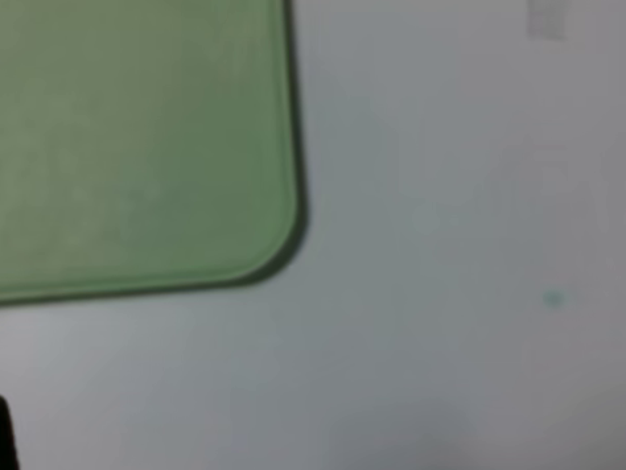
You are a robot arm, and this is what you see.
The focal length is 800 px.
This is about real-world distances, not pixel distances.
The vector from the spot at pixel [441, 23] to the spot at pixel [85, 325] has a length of 0.21 m.
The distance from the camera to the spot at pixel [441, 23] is 0.38 m.
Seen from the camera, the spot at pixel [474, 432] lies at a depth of 0.35 m.
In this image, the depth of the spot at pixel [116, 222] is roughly 0.35 m.
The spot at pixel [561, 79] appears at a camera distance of 0.38 m.
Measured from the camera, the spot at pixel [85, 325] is 0.35 m away.
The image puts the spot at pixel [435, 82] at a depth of 0.37 m.
